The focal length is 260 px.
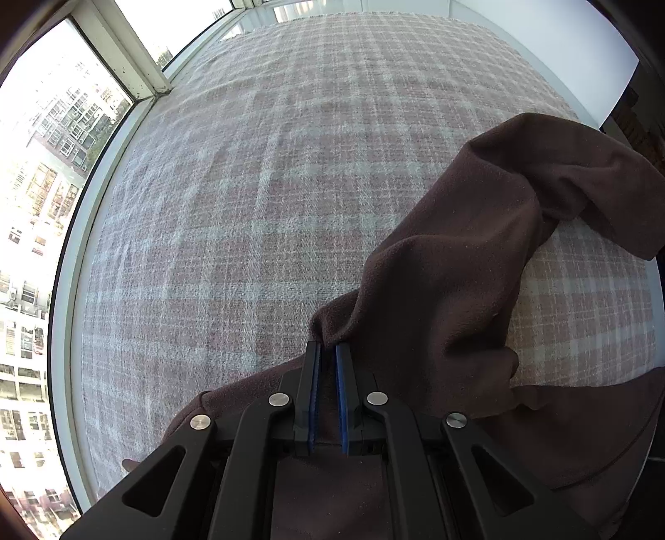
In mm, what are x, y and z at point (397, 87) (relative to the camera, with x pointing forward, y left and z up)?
(298, -103, 297)

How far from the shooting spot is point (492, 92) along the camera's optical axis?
28.1 centimetres

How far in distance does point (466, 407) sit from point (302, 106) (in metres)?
0.402

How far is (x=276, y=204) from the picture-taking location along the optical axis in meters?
0.264

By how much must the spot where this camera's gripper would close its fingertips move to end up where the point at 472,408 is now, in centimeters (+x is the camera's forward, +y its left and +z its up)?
(1.7, -10.3, -5.7)

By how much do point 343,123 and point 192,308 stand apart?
0.947ft

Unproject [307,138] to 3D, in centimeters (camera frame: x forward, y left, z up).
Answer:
(28.5, 2.9, 17.9)

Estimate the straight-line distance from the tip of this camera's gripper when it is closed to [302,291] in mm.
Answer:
109

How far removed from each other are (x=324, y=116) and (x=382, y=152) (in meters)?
0.104

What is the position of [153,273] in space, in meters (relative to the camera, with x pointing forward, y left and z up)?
(0.266, 0.222, 0.010)

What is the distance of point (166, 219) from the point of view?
0.285 metres

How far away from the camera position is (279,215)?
0.852 ft

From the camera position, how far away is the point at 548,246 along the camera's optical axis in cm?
20.0

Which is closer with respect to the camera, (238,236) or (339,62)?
(238,236)

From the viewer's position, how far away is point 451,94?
0.931 feet

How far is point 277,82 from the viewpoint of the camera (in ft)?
1.110

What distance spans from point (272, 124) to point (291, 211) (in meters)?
0.157

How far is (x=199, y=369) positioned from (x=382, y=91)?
435 millimetres

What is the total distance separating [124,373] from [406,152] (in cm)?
45.0

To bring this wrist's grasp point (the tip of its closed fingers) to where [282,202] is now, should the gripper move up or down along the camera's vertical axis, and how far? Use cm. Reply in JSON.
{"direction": "up", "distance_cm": 12.0}

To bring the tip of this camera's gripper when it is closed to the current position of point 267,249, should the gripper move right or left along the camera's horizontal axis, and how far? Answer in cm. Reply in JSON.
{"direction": "left", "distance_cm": 6.3}

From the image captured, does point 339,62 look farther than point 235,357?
Yes

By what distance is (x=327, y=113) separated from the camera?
29.5cm

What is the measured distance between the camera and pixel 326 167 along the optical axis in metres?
0.268
